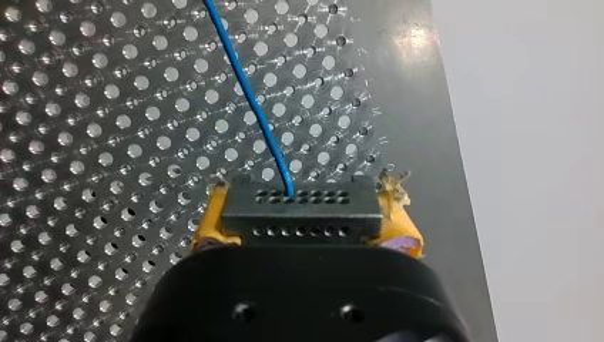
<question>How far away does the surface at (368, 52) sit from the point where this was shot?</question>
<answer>That's 11 inches.</answer>
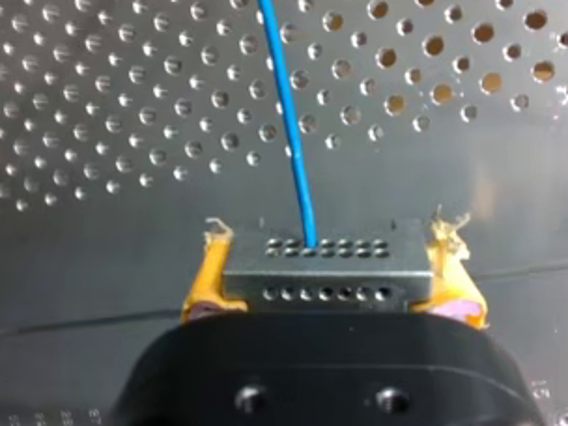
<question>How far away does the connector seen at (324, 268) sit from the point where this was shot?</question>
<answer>That's 4 inches.</answer>
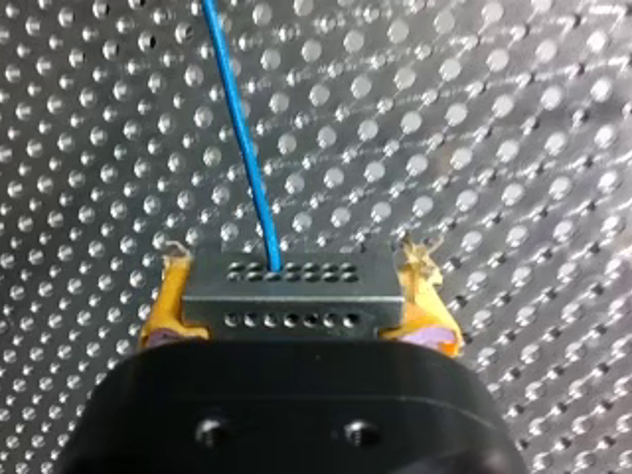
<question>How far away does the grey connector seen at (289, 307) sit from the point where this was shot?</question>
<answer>That's 4 inches.</answer>
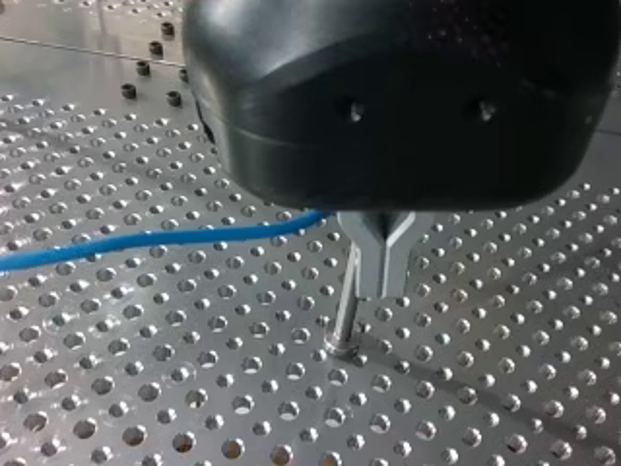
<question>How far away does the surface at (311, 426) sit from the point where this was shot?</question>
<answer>That's 10 inches.</answer>
